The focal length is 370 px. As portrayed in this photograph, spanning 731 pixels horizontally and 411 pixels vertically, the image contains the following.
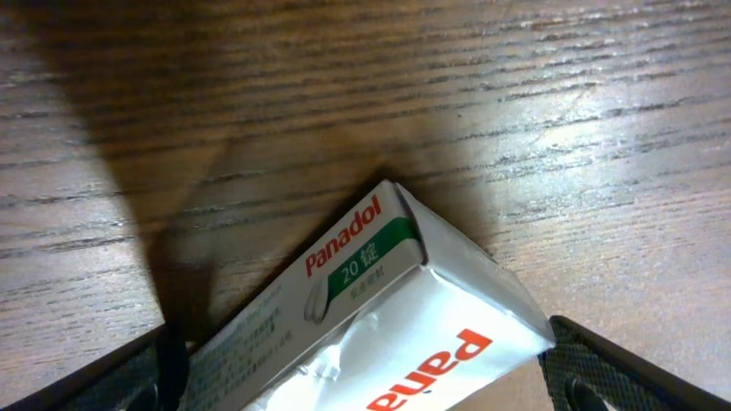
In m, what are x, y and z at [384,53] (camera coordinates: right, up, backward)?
(0.003, 0.025, -0.061)

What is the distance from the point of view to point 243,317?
0.293 ft

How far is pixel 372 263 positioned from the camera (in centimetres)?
6.8

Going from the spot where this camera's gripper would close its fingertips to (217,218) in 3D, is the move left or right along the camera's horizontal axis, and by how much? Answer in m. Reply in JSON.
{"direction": "left", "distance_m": 0.030}

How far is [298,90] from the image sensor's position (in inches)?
2.47

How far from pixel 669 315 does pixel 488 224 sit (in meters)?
0.112

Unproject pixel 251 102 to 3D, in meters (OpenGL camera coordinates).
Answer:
(-0.019, 0.018, -0.062)

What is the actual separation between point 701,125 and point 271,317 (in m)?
0.106

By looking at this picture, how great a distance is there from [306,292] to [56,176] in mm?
50

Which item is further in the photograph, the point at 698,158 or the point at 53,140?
the point at 698,158

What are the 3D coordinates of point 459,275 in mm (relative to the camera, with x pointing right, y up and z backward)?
(17, -13, -67)

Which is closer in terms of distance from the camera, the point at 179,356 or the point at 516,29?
the point at 516,29

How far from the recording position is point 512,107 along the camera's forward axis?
7.2 cm

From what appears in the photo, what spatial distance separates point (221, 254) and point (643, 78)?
0.095 meters

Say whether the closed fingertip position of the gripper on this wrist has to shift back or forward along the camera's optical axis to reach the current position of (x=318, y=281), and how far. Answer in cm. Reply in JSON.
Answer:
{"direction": "back", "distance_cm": 1.9}

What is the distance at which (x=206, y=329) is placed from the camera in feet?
0.322

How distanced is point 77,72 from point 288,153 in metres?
0.034

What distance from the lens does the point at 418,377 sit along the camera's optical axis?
0.255ft

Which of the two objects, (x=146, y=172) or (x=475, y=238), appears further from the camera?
(x=475, y=238)

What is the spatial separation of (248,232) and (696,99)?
10.0 cm

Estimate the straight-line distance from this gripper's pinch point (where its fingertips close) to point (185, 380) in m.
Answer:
0.048

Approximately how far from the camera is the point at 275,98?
63mm

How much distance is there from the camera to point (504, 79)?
0.222ft

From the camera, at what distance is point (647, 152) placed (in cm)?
8.6

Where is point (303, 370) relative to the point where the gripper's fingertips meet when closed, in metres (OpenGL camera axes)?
(-0.011, 0.003, 0.026)
